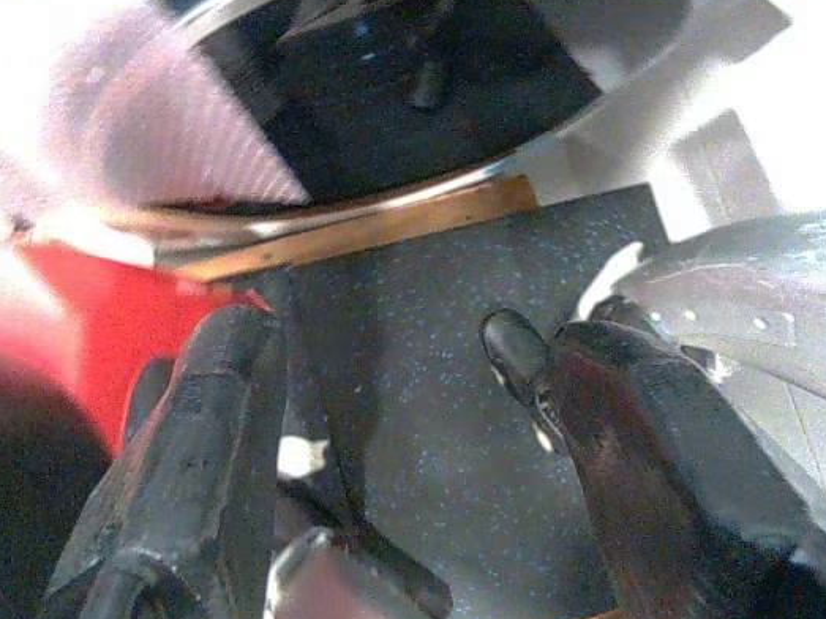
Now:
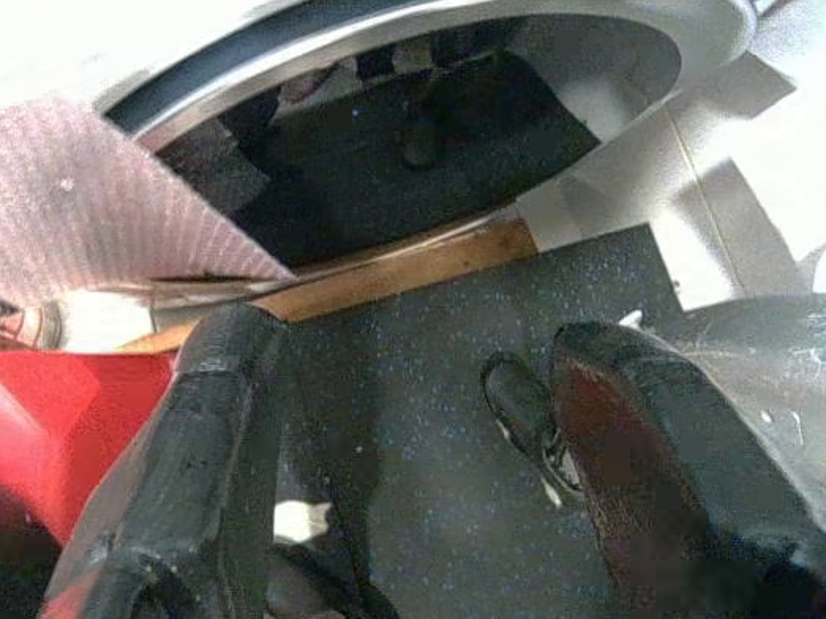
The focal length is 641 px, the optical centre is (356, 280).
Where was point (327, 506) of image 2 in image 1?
[325, 442]
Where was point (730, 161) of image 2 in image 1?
[732, 113]
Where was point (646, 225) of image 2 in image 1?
[646, 184]
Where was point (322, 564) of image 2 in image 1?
[319, 499]
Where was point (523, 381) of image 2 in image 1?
[520, 329]
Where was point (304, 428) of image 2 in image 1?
[304, 369]
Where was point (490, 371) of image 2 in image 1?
[488, 320]
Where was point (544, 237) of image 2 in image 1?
[545, 192]
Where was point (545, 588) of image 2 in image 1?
[533, 528]
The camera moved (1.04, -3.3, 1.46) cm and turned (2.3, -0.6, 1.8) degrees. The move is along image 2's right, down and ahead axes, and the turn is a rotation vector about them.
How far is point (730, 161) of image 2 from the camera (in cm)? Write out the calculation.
Same point in image 1: (732, 113)
Lens distortion: small
Corrected for the turn = (732, 113) rotated by (-2.3, 0.6, -1.8) degrees = (732, 128)
Parallax in y = 128 - 161 = -33 px
Pixels from centre = 128 - 280 = -152 px
Depth = (focal length * move down - pixels from centre * move ahead) / parallax = (641 * (-3.3) - (-152) * 1.46) / (-33) = (-2115.3 - (-221.92)) / (-33) = -1893.38 / (-33) = 57.4 cm
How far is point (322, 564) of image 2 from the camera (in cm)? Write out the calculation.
Same point in image 1: (319, 499)
Lens distortion: small
Corrected for the turn = (319, 499) rotated by (-2.3, 0.6, -1.8) degrees = (333, 529)
Parallax in y = 529 - 564 = -35 px
Pixels from centre = 529 - 280 = 249 px
Depth = (focal length * move down - pixels from centre * move ahead) / parallax = (641 * (-3.3) - 249 * 1.46) / (-35) = (-2115.3 - 363.54) / (-35) = -2478.84 / (-35) = 70.8 cm
